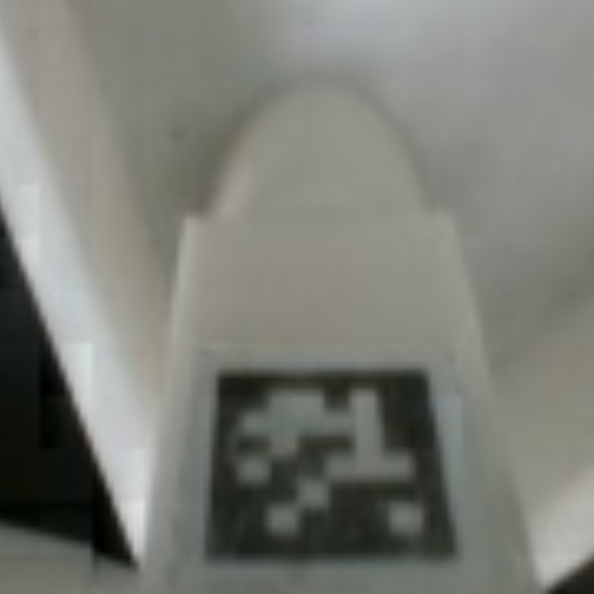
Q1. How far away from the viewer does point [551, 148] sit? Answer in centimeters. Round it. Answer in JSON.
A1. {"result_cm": 15}

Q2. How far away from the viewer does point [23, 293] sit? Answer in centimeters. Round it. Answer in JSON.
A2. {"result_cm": 15}

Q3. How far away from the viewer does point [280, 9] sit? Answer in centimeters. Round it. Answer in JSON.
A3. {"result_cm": 14}

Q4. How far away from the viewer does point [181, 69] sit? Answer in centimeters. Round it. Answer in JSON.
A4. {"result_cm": 14}

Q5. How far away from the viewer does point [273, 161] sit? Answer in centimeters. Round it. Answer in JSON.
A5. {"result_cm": 14}

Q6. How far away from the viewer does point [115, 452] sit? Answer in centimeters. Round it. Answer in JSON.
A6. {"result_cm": 13}

